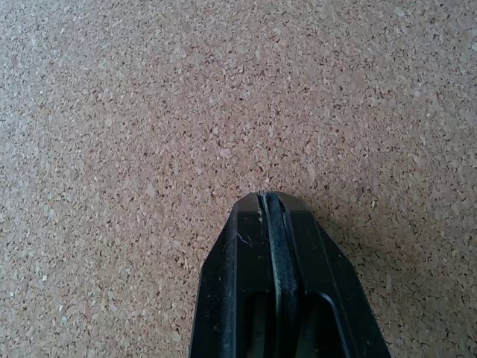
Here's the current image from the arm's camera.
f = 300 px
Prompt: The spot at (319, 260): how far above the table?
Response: ~4 centimetres

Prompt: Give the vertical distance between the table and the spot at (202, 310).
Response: ~5 centimetres

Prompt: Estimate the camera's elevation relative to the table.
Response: ~11 centimetres

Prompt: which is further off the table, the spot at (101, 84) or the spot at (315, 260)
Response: the spot at (315, 260)

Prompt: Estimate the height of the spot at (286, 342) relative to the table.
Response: ~4 centimetres

